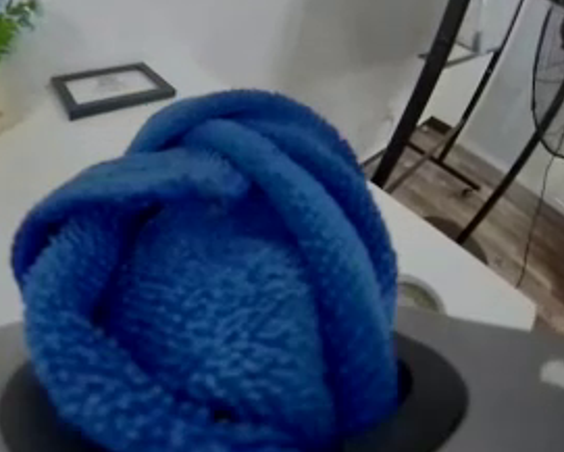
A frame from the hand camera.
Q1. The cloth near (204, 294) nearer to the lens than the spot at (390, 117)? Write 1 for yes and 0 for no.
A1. 1

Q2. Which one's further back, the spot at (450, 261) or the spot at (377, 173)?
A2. the spot at (377, 173)

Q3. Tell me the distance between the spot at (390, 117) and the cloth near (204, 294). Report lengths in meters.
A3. about 1.635 m

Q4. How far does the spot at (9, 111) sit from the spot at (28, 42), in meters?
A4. about 0.113 m

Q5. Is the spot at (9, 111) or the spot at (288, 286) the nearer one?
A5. the spot at (288, 286)

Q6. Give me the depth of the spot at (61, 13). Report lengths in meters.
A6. about 0.275 m

